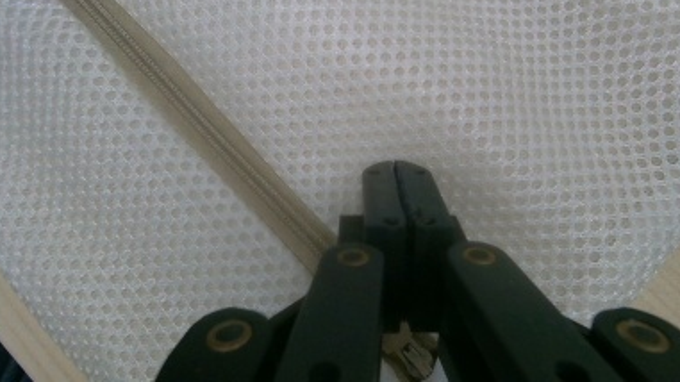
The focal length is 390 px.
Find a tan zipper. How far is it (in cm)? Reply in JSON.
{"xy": [223, 145], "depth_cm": 10.0}
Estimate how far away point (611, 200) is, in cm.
10.4
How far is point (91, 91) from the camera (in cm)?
11.7
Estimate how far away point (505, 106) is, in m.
0.099
